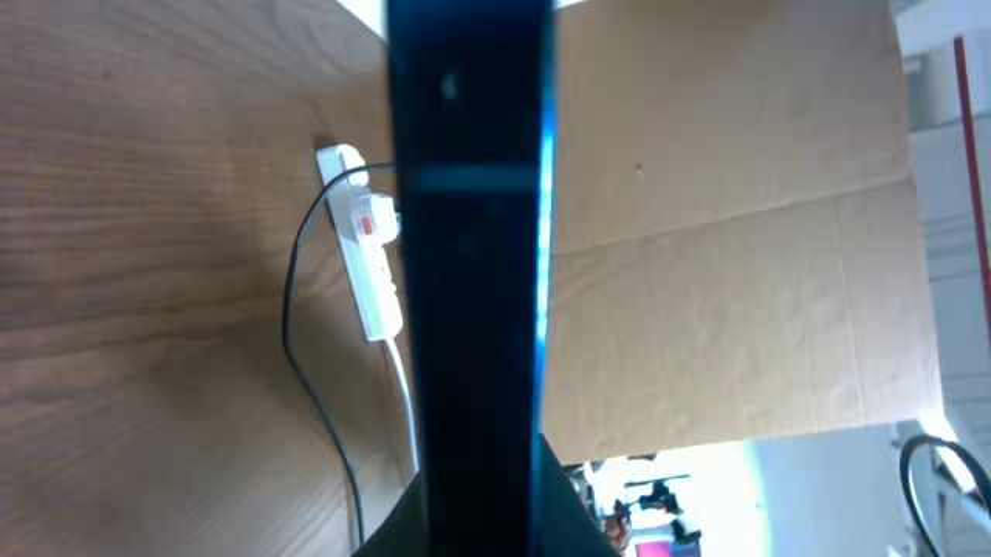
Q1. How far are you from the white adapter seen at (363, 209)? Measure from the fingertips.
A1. Close to 17.3 inches.

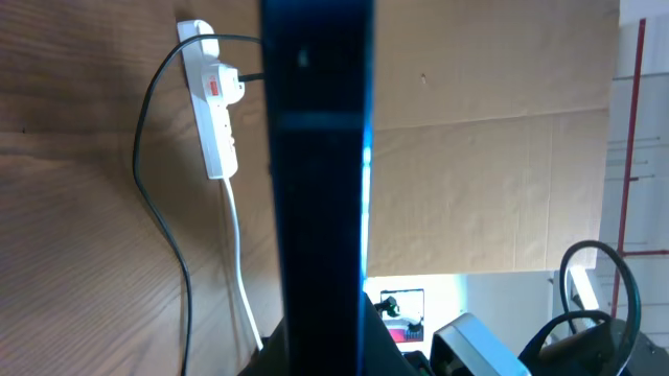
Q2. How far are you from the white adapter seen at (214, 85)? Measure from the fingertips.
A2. Close to 15.5 inches.

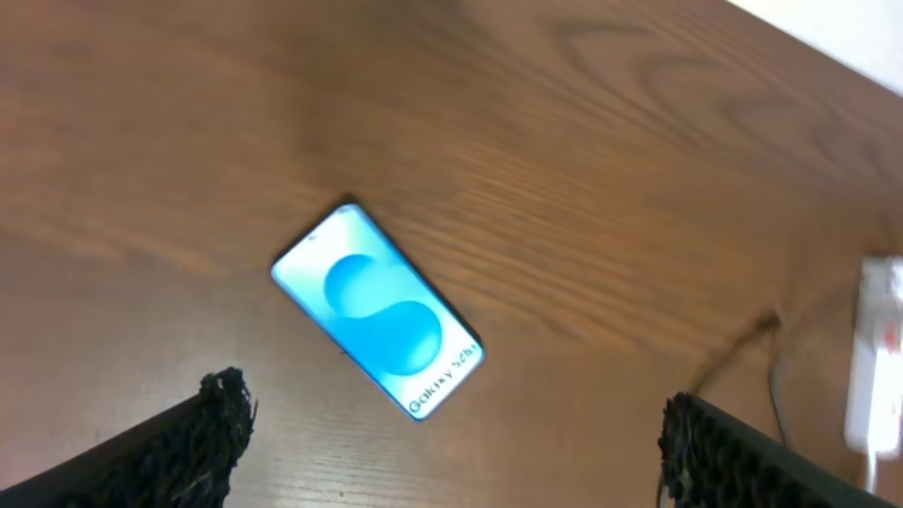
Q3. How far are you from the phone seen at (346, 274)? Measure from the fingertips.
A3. Close to 9.4 inches.

